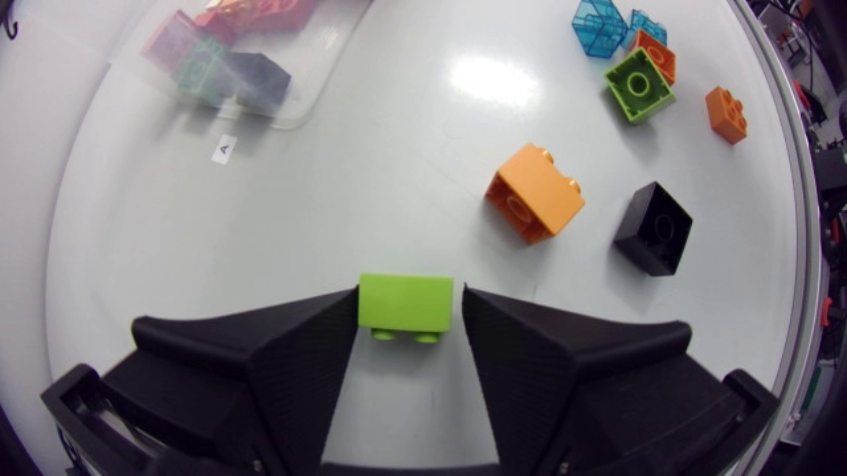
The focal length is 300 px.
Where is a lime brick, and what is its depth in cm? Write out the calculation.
Pixel: (404, 299)
Endpoints: (357, 305), (451, 310)
Apparent size = √((451 - 357)² + (310 - 305)²) = 94 px
Actual size ≈ 3.0 cm
Depth = focal length × actual size / apparent size = 300 × 3.0 / 94 = 9.6 cm
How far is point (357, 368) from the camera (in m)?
0.12
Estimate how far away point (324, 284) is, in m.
0.13
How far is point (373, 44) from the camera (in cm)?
15.8
